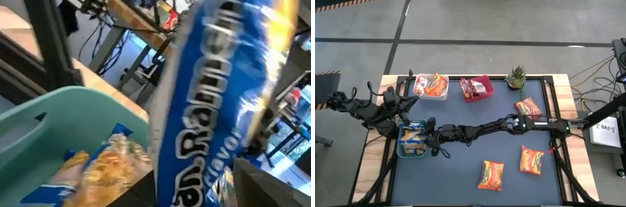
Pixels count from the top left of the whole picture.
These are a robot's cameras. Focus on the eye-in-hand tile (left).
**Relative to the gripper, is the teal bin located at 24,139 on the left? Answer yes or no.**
Yes

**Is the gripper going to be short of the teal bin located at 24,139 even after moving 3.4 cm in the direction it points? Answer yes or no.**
Yes

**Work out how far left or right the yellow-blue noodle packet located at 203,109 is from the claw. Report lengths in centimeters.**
0.6 cm left

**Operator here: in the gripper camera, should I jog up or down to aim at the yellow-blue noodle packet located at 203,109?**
Up

